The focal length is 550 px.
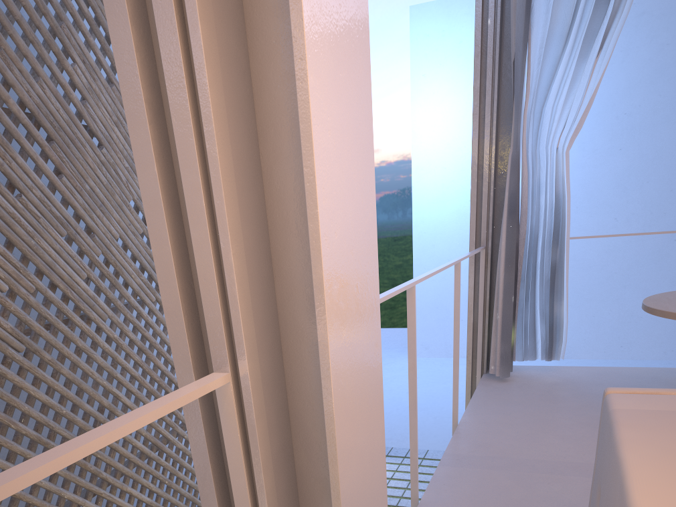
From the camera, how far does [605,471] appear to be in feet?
2.17

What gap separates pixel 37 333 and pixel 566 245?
6.67ft

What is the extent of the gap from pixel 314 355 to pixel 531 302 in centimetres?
181

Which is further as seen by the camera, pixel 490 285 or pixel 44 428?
pixel 44 428

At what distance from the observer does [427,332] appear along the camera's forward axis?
868cm

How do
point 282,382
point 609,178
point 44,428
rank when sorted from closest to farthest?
point 282,382 → point 44,428 → point 609,178

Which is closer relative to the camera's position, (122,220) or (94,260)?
(94,260)

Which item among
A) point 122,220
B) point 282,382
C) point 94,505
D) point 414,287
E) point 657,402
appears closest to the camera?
point 282,382

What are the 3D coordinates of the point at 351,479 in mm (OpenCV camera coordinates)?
(13, 205, 494)

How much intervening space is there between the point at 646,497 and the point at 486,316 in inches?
71.1

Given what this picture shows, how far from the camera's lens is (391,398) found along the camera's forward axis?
6639 mm

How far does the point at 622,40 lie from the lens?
774 cm

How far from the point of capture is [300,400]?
1.81 ft

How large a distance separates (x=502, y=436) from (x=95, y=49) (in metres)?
2.45

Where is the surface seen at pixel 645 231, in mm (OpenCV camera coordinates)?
(3903, -242, 7644)

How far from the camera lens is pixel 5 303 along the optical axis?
2084 millimetres

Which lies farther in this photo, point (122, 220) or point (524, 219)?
point (122, 220)

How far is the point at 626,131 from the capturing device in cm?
772

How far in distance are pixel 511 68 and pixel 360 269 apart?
1.90 meters

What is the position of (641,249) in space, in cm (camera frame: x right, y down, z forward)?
(390, -3, 766)

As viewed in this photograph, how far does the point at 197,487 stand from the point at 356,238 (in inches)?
120

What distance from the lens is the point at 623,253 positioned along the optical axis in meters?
7.73

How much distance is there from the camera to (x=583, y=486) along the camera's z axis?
1188mm
